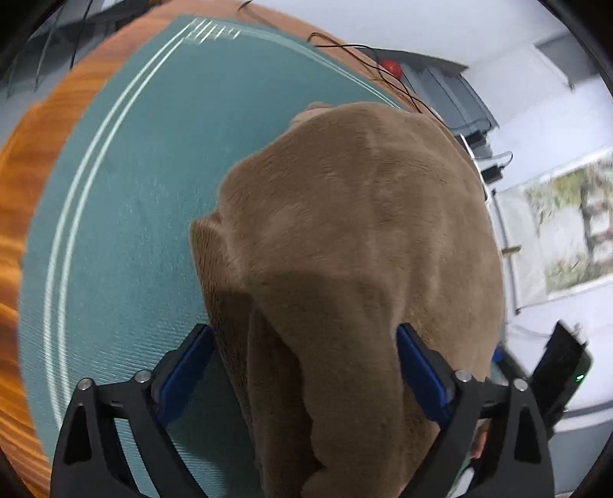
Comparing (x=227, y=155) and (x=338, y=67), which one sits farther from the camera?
(x=338, y=67)

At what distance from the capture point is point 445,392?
0.201 feet

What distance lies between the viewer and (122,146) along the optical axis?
0.128 metres

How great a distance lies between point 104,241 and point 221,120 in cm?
14.9

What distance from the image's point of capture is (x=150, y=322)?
0.119 m

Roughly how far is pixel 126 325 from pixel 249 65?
1.063 feet

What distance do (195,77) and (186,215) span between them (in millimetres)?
173

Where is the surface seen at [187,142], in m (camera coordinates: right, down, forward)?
(-0.093, -0.098, 0.161)

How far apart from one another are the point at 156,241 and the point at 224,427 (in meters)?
0.132

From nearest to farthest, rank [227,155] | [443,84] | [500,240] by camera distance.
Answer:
[227,155], [500,240], [443,84]

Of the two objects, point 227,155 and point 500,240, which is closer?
point 227,155

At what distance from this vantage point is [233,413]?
12.8cm

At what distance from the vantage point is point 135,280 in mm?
119

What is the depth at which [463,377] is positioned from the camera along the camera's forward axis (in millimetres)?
66

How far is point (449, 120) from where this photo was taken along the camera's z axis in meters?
1.358

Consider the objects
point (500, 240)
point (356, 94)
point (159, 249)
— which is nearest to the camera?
point (159, 249)

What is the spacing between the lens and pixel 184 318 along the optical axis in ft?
0.432

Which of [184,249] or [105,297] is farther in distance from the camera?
[184,249]

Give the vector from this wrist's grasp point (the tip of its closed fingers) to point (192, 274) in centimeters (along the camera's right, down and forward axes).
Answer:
(-7.0, -2.6, 1.2)

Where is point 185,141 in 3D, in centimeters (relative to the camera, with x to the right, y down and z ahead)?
(-9.5, -9.9, 16.0)

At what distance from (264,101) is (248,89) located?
0.086ft

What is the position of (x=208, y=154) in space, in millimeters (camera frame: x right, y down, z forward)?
(-76, -88, 169)

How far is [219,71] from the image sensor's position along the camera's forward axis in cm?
19.9

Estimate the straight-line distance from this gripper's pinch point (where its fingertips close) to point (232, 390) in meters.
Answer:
0.068

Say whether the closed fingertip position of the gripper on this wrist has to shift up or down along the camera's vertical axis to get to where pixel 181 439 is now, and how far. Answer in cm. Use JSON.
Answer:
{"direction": "down", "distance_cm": 8.1}

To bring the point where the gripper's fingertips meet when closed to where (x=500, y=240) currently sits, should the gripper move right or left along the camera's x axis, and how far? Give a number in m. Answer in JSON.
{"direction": "right", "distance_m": 1.267}

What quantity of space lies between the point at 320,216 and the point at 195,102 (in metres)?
0.181
